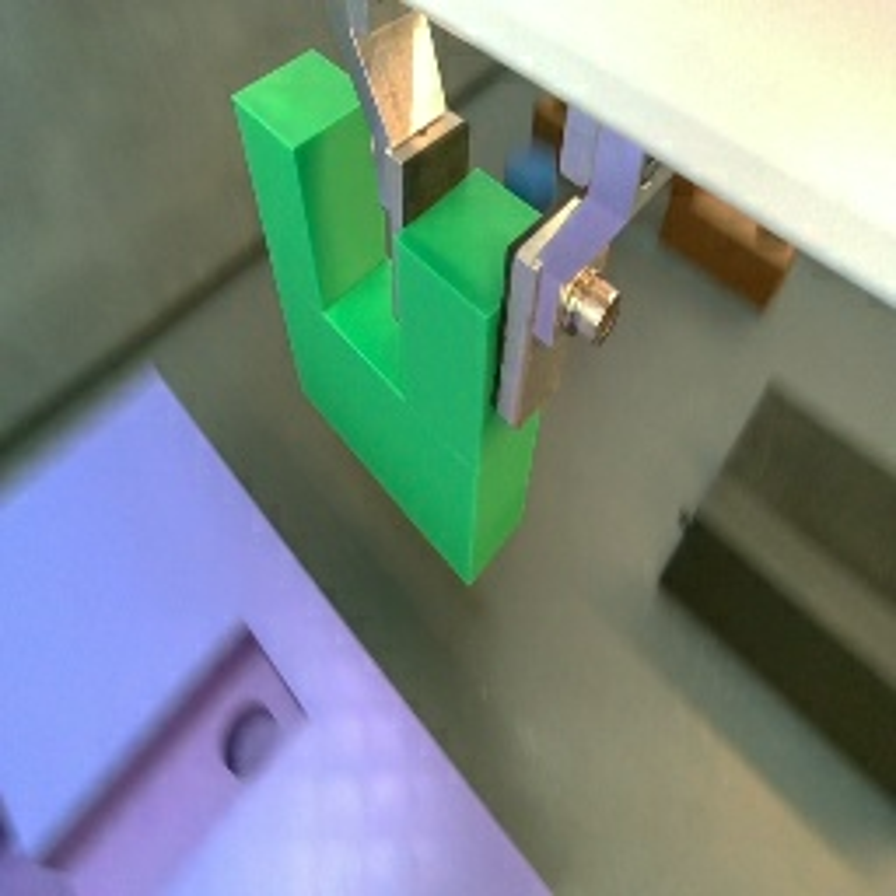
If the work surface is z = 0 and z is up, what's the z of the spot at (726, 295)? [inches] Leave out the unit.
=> 0.0
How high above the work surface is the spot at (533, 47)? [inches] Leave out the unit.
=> 7.5
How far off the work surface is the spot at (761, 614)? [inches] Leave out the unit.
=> 1.2
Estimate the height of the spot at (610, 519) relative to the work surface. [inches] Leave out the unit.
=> 0.0
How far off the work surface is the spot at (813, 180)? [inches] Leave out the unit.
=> 7.6
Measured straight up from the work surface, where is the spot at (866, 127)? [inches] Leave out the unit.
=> 7.7
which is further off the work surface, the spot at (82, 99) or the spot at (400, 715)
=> spot at (82, 99)
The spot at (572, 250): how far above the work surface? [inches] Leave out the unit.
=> 6.1
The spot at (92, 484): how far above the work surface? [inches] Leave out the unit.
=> 2.1
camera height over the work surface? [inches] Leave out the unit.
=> 9.0
